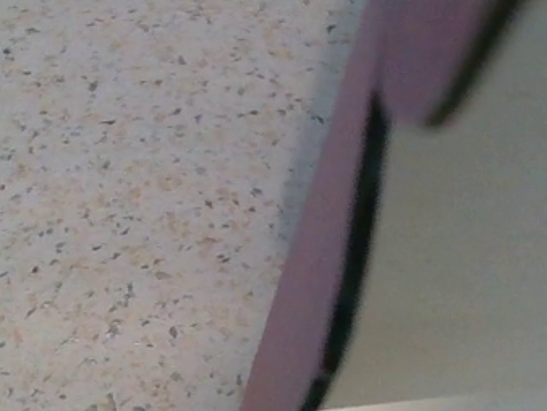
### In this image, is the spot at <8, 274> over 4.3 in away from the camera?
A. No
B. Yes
B. Yes

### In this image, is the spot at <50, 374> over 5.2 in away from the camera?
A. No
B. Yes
B. Yes

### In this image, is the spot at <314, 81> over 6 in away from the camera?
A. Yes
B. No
A. Yes

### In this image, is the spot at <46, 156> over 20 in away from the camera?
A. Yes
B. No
B. No

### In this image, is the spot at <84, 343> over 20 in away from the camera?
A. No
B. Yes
A. No

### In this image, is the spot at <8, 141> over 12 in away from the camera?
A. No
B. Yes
A. No

